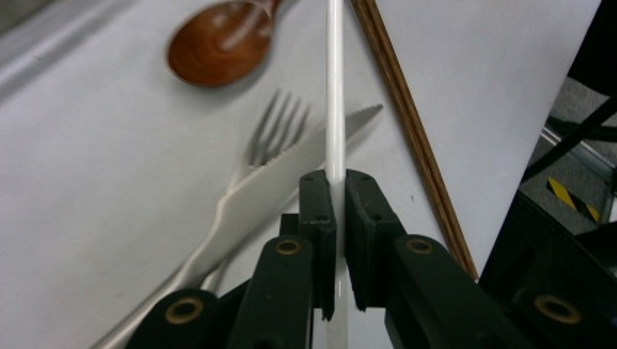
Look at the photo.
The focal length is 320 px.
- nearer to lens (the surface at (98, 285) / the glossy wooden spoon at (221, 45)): the surface at (98, 285)
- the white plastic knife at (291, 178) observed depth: 15.0 cm
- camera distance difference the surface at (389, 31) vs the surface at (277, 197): 6.0 cm
